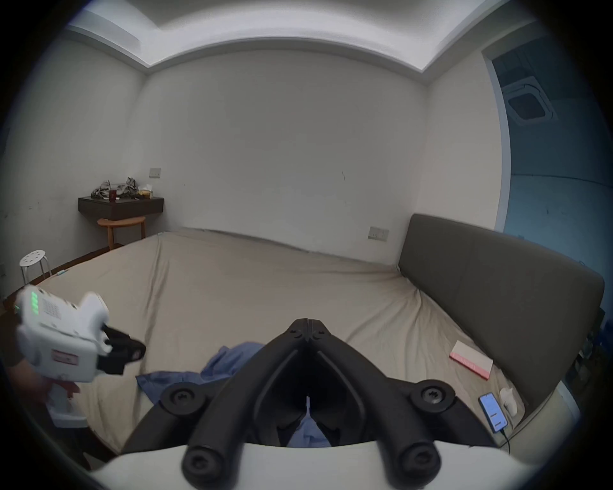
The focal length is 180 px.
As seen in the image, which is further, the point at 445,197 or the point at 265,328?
the point at 445,197

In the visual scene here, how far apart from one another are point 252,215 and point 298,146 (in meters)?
0.675

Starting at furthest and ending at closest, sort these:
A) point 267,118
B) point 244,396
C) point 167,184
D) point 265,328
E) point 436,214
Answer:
1. point 167,184
2. point 267,118
3. point 436,214
4. point 265,328
5. point 244,396

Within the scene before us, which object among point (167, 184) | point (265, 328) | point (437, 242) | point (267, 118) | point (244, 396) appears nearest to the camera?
point (244, 396)

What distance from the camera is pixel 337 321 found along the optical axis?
2.106 ft

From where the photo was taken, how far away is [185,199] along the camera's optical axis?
140.3 centimetres

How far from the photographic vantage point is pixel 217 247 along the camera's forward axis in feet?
3.750

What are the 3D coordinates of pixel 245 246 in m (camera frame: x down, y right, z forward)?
(0.009, -0.442, 1.274)

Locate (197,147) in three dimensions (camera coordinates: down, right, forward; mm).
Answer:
(-874, -969, 1287)

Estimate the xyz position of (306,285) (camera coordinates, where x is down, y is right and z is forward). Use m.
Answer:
(0.200, 0.002, 0.891)

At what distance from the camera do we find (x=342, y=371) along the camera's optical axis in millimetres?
63

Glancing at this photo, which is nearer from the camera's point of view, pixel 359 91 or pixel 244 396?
pixel 244 396

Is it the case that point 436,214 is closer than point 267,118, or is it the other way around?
point 436,214

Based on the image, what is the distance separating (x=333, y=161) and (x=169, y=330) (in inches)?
56.66

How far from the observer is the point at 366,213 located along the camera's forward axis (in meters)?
1.423

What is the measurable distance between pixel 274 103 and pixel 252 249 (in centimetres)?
122.4

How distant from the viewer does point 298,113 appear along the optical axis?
122.8cm

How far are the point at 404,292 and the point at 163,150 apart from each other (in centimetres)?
238.4

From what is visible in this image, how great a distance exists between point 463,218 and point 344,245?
93.4cm

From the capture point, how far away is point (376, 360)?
1.521 ft

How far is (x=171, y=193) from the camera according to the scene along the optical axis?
138.7cm

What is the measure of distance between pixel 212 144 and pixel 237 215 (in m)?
0.685

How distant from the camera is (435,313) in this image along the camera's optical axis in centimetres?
77.6
